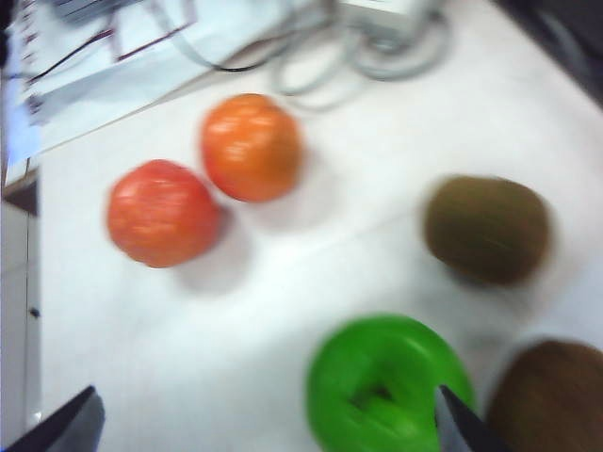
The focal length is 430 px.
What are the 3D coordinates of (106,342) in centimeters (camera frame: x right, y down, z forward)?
(-15.1, 8.9, 32.5)

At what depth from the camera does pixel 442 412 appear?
0.09 m

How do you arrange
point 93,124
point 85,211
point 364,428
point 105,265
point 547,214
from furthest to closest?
1. point 93,124
2. point 85,211
3. point 105,265
4. point 547,214
5. point 364,428

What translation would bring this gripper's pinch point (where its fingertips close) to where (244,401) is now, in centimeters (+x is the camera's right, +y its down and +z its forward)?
(-3.1, 7.6, 18.0)

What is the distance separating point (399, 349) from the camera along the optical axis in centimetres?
19.7

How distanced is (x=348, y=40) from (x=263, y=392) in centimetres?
29.9

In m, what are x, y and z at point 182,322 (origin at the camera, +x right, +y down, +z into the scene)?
(-0.091, 0.071, 0.313)

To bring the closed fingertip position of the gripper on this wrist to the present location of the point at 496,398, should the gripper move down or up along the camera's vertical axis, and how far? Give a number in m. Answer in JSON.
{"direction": "down", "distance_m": 0.045}

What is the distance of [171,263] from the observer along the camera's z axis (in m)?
0.30

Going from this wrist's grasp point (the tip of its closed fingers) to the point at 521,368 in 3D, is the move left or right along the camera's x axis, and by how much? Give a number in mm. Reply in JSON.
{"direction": "right", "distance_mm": 109}

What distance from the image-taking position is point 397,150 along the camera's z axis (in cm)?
32.4

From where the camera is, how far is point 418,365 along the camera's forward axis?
0.19m

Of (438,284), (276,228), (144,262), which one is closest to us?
(438,284)

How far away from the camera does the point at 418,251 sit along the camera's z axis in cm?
28.4

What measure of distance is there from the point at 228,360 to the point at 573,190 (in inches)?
9.83

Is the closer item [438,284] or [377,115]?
[438,284]

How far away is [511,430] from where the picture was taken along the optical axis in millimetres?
191

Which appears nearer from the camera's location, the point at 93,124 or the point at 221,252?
the point at 221,252

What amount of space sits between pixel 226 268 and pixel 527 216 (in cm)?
20.4

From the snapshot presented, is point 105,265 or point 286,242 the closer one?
point 286,242

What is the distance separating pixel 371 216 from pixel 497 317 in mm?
104

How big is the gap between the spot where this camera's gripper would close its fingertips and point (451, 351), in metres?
0.14

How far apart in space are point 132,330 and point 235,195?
12.9 cm

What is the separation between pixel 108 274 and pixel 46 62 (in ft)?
0.93

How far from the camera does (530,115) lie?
0.30 meters

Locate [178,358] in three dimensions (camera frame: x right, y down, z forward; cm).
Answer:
(-9.0, 9.4, 30.2)

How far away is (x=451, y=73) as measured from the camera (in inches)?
13.35
